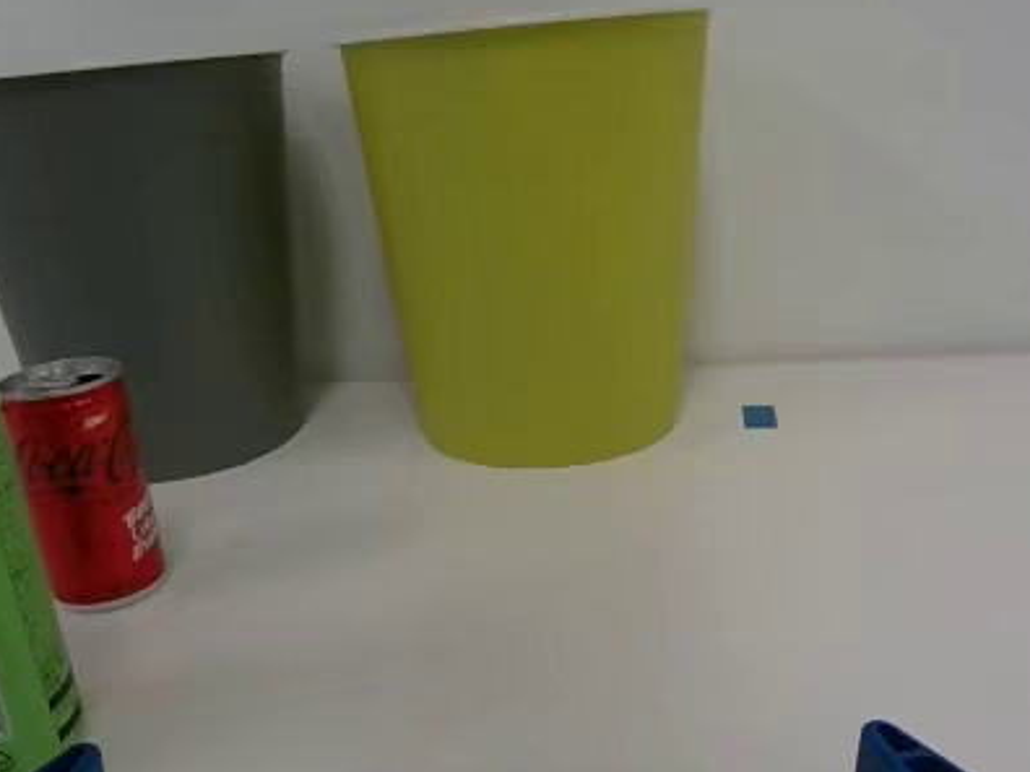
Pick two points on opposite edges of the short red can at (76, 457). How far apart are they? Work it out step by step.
Real span ≈ 11.3 cm
Opposite edges: (54, 361), (111, 607)
Span in the image = √((111 − 54)² + (607 − 361)²) = 253 px
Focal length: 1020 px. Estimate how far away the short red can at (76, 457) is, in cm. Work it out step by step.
Distance = focal length × real span ÷ span in the image = 1020 × 11.3 ÷ 253 = 45.6 cm
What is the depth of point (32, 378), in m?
0.443
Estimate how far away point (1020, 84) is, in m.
0.619
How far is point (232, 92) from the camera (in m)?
0.534
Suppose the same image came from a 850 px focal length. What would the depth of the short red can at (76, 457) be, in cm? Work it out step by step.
Distance = focal length × real span ÷ span in the image = 850 × 11.3 ÷ 253 = 38.0 cm
